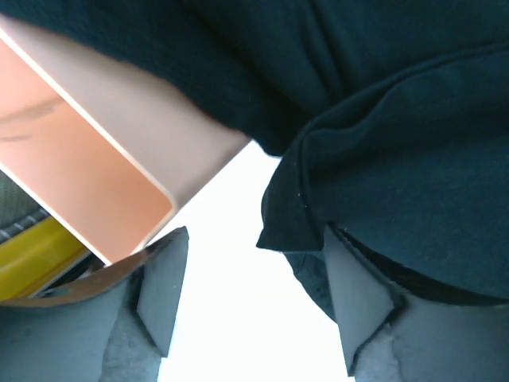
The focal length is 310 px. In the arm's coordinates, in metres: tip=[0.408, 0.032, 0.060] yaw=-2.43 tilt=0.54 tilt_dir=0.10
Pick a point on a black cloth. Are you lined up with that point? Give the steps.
Black cloth: at (378, 97)
Going straight down, the gripper lands at: (287, 189)
Error right in the image ≈ 0.042 m
Error up in the image ≈ 0.065 m
Image right, in the arm's axes = (cos(yaw), sin(yaw)) = (cos(-2.43), sin(-2.43)) = (-0.757, -0.653)
Image up, in the arm's axes = (-sin(yaw), cos(yaw)) = (0.653, -0.757)
Move = error right × image right + error up × image up = 0.042 × (-0.757, -0.653) + 0.065 × (0.653, -0.757) = (0.011, -0.077) m
Goal = tip + move = (0.408, 0.032) + (0.011, -0.077) = (0.419, -0.045) m
Distance to move = √(0.011² + (-0.077)²) = 0.078 m
Lined up (within 0.02 m)? 0.078 ≥ 0.02, so no
